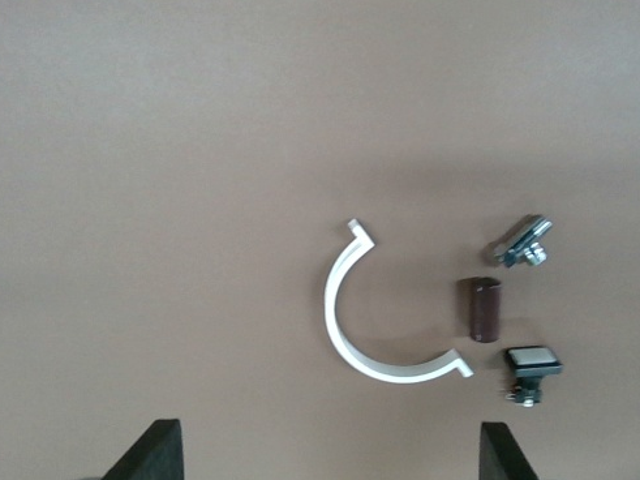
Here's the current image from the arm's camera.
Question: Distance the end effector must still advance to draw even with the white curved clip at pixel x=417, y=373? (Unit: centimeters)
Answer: 34.8

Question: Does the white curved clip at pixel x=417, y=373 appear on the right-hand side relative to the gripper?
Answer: yes

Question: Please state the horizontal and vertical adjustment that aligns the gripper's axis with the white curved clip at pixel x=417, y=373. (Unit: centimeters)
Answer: 6.6 to the right, 8.6 down

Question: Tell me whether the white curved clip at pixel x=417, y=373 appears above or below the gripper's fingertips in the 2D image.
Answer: above

